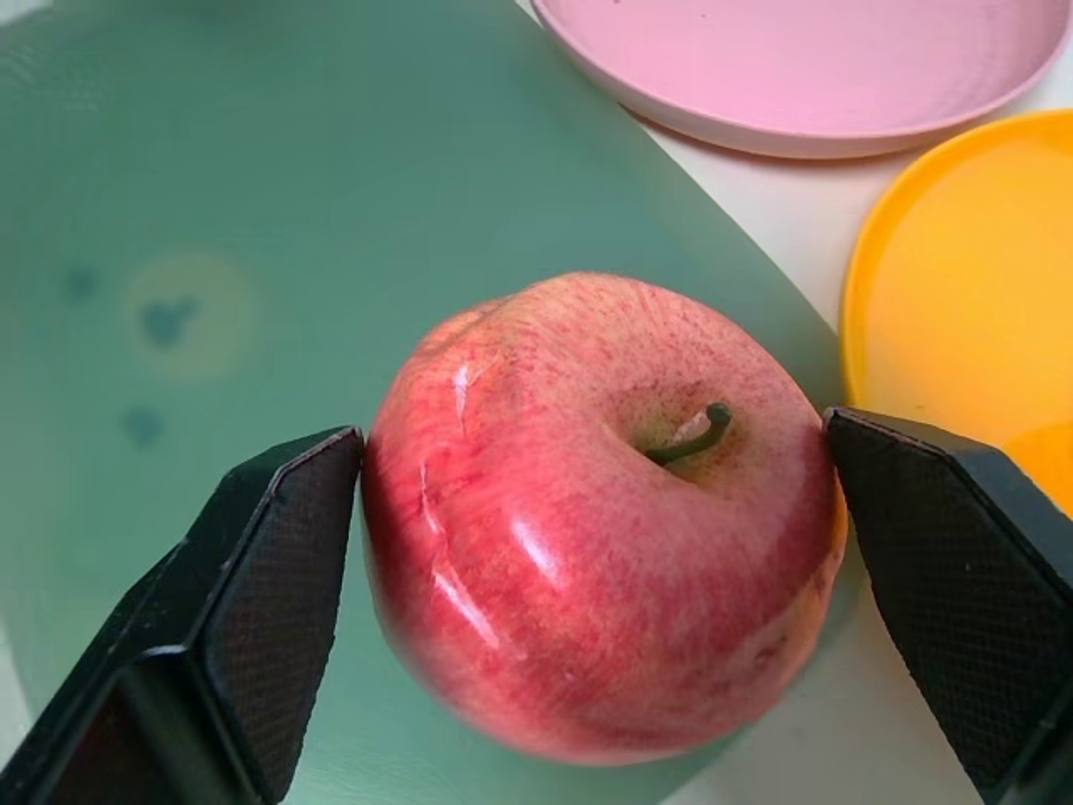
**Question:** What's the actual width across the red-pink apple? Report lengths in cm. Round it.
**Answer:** 7

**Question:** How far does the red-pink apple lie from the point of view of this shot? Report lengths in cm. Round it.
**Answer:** 8

